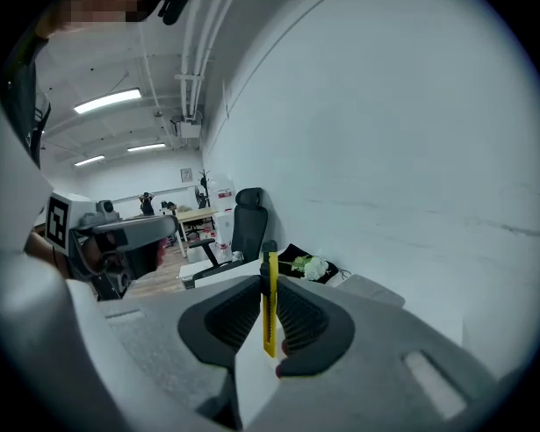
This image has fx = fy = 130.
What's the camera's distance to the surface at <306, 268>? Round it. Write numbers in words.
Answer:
forty-nine centimetres
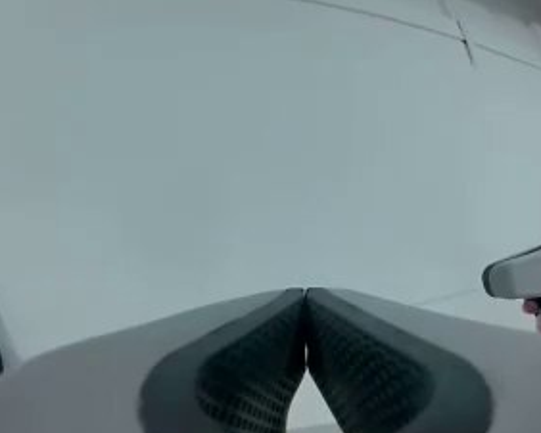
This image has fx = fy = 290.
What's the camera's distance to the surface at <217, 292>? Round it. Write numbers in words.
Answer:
seventy centimetres
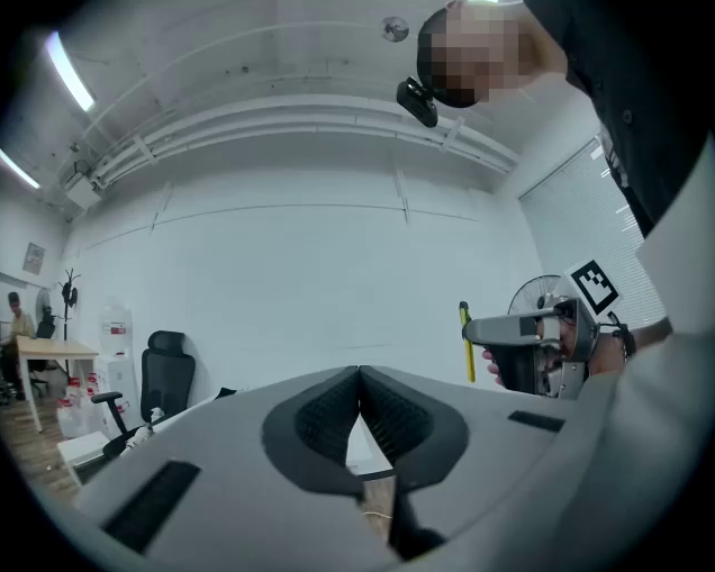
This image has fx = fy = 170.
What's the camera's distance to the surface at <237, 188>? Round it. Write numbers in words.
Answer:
one hundred thirteen centimetres
